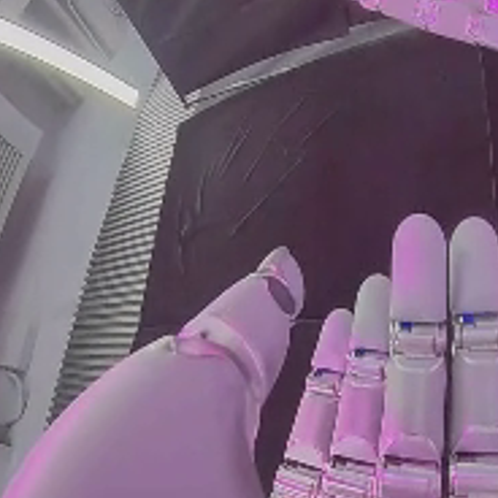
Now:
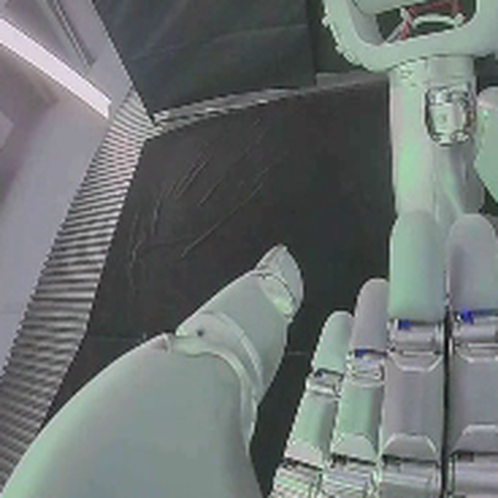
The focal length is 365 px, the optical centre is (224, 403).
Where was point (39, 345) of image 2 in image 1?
[93, 343]
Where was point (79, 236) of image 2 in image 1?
[123, 230]
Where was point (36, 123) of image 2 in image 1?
[65, 126]
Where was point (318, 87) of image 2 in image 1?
[353, 42]
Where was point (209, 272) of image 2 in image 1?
[263, 246]
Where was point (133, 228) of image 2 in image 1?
[179, 213]
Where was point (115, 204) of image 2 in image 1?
[156, 192]
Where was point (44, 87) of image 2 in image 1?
[68, 90]
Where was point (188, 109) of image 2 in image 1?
[220, 85]
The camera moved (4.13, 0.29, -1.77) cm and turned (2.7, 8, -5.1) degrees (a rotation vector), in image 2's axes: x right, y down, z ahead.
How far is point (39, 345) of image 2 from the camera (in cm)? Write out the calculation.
In image 1: (93, 343)
Lens distortion: too large to triangulate
Depth ≈ 133.0 cm
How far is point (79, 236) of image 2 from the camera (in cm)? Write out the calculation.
In image 1: (123, 230)
Lens distortion: too large to triangulate
Depth ≈ 142.0 cm
